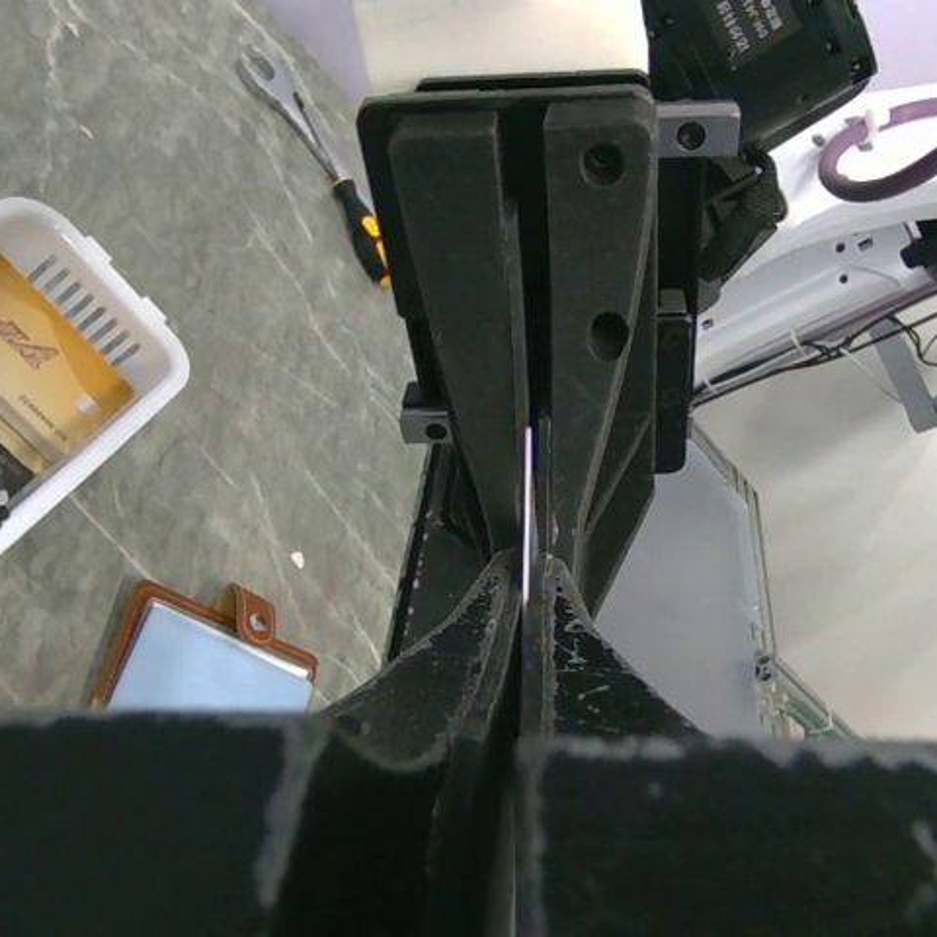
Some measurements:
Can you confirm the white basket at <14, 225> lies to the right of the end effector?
nope
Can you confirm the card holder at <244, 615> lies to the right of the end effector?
nope
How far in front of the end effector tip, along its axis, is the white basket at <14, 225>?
23.3 centimetres
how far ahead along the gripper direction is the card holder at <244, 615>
11.7 centimetres
